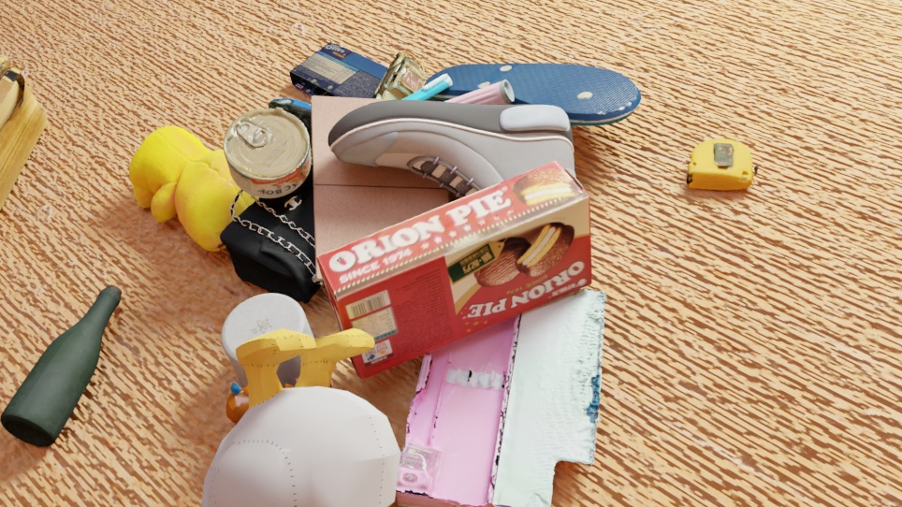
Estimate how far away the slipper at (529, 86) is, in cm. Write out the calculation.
Opposite edges: (439, 95), (640, 95)
True size parallel to the image plane ≈ 23.7 cm
Size in the image = 640 - 439 = 201 px
Focal length ≈ 860 px
Distance from the camera = focal length * true size / size in the image = 860 * 23.7 / 201 = 101.4 cm
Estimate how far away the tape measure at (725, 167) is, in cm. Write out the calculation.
Opposite edges: (687, 168), (755, 168)
True size parallel to the image plane ≈ 7.1 cm
Size in the image = 755 - 687 = 68 px
Distance from the camera = focal length * true size / size in the image = 860 * 7.1 / 68 = 89.8 cm
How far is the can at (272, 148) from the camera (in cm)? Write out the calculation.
Opposite edges: (268, 108), (268, 198)
True size parallel to the image plane ≈ 9.2 cm
Size in the image = 198 - 108 = 90 px
Distance from the camera = focal length * true size / size in the image = 860 * 9.2 / 90 = 87.9 cm
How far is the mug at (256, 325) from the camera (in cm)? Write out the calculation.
Opposite edges: (281, 294), (281, 383)
True size parallel to the image plane ≈ 8.5 cm
Size in the image = 383 - 294 = 89 px
Distance from the camera = focal length * true size / size in the image = 860 * 8.5 / 89 = 82.1 cm
